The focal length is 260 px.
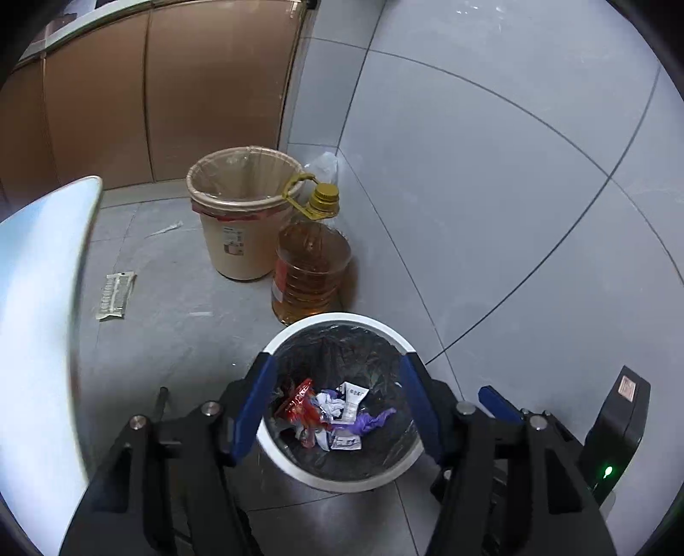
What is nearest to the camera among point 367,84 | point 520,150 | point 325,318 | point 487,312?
point 520,150

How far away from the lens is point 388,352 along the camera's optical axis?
39.1 centimetres

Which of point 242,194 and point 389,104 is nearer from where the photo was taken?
point 389,104

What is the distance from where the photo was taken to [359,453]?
365mm

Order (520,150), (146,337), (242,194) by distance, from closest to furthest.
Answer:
(520,150), (146,337), (242,194)

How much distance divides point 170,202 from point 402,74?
869 millimetres

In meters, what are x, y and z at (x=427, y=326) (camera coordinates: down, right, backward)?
(0.058, 0.133, -0.375)

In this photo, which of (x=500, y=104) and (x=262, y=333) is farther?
(x=262, y=333)

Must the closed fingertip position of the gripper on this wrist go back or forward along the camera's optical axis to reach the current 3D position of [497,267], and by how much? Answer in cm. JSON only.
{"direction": "forward", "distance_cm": 11.8}

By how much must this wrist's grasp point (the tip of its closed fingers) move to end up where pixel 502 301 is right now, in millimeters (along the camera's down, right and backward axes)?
(-20, 178, -115)

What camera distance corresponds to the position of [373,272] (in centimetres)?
52.9

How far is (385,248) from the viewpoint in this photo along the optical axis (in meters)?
0.479

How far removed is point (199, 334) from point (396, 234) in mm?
496

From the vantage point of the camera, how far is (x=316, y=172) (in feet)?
2.109

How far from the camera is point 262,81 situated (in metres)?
0.574

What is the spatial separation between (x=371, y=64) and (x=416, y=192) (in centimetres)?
36.8

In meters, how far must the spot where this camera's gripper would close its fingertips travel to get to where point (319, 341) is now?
0.266

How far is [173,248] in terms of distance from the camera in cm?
68.4

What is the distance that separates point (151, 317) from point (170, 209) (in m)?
0.443

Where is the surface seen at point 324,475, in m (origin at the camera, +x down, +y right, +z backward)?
(0.224, -0.017, -0.254)

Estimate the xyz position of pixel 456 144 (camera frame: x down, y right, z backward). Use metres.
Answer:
(-0.185, 0.152, -0.278)

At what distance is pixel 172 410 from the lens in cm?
43.8

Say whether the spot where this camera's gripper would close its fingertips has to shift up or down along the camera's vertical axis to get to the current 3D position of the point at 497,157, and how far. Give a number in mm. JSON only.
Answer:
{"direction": "up", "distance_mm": 178}

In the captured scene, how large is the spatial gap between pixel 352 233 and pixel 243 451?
1.900 feet

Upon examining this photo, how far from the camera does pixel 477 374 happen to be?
0.280 metres

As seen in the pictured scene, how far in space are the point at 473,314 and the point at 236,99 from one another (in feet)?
2.696
